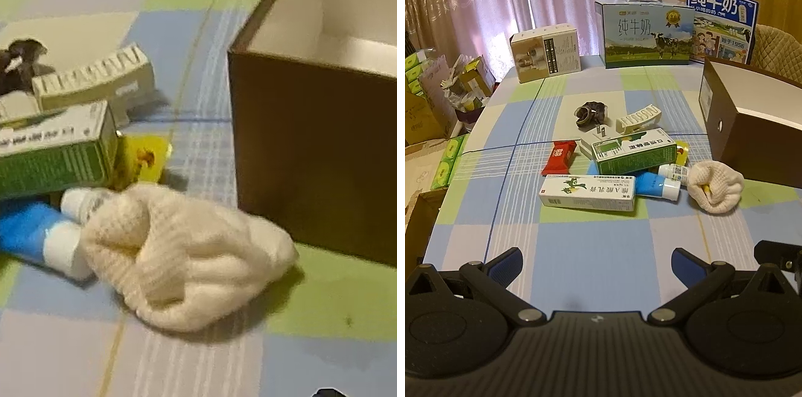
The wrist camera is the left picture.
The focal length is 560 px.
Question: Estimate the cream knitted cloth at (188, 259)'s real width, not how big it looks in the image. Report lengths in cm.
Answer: About 9.5 centimeters, judging by the image.

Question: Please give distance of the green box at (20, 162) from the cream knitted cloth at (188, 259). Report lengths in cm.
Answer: That's roughly 12.2 centimeters.

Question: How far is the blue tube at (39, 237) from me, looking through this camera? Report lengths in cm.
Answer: It's about 31.9 centimeters away.

